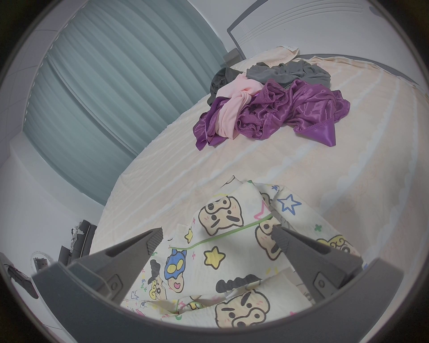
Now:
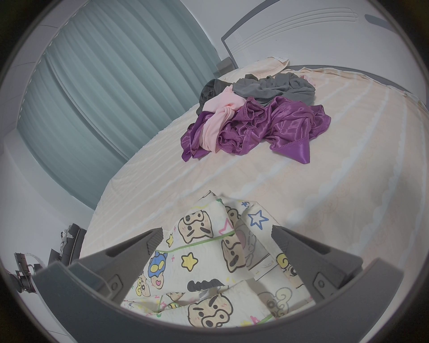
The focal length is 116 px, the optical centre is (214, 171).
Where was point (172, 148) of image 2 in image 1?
[184, 138]
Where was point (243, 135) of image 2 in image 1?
[264, 119]
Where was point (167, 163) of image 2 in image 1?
[180, 154]
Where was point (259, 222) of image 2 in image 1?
[291, 206]
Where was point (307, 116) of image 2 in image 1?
[330, 98]
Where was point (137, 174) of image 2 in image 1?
[148, 168]
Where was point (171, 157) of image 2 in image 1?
[183, 147]
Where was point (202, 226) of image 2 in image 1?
[228, 214]
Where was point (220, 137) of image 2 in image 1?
[239, 121]
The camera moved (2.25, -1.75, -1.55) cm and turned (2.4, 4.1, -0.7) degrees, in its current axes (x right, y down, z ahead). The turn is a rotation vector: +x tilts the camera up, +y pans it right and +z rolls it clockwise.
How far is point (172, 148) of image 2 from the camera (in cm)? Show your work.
Same point in image 1: (184, 138)
Lens distortion: small
Without the rotation = (184, 138) rotated by (-2.4, -4.1, 0.7) degrees = (176, 142)
Parallax in y = 142 - 148 = -6 px, too small to triangulate
Depth ≈ 49.5 cm
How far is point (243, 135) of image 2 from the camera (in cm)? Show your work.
Same point in image 1: (264, 119)
Lens distortion: too large to triangulate
Depth ≈ 23.1 cm
